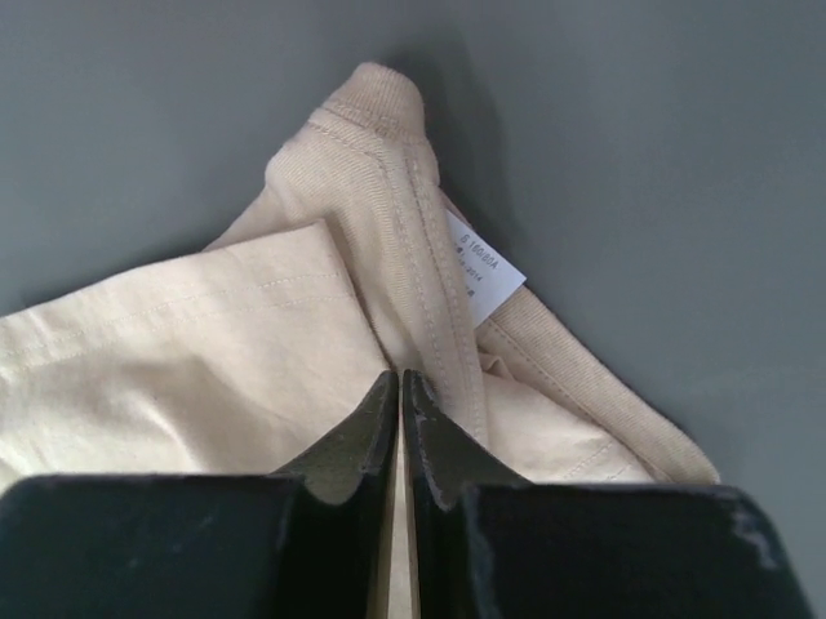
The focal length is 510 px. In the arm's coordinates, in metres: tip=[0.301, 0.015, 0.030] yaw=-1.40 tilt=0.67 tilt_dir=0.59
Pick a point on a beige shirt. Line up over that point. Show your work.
Beige shirt: pixel (211, 361)
Going straight down, the gripper lands at: (417, 362)
Offset right in the picture ≈ -0.067 m
Offset up in the picture ≈ -0.003 m
Picture right, in the arm's axes = (cos(yaw), sin(yaw)) = (cos(-1.40), sin(-1.40)) = (0.170, -0.985)
Picture up, in the arm's axes = (-sin(yaw), cos(yaw)) = (0.985, 0.170)
Move = offset right × picture right + offset up × picture up = -0.067 × (0.170, -0.985) + (-0.003) × (0.985, 0.170) = (-0.014, 0.065) m
New position = tip + move = (0.301, 0.015) + (-0.014, 0.065) = (0.287, 0.080) m
Distance to move = √((-0.014)² + 0.065²) = 0.066 m
Already lined up (within 0.02 m)? 0.066 ≥ 0.02, so no
